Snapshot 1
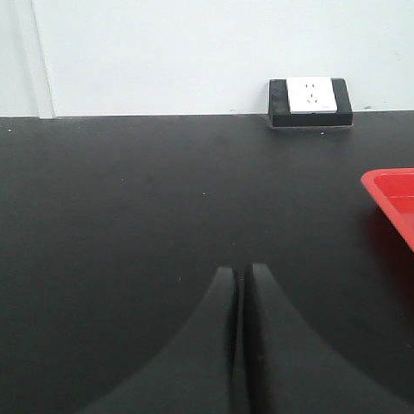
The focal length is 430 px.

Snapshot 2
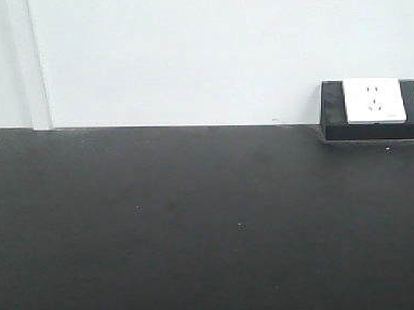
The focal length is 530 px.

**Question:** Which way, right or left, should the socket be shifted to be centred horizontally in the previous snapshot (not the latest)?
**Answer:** Left

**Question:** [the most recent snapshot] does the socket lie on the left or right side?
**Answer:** Right

